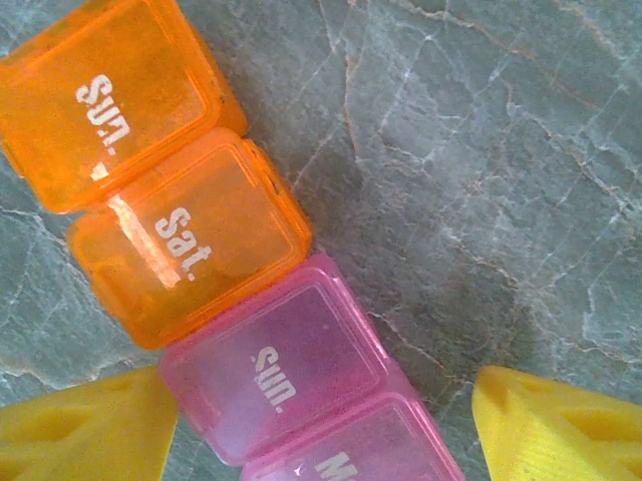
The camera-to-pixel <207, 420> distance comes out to 8 centimetres.
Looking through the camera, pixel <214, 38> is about 9 centimetres away.
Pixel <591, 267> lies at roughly 9 centimetres from the camera.
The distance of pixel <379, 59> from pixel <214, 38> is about 4 centimetres.
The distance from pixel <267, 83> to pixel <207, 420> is 7 centimetres.
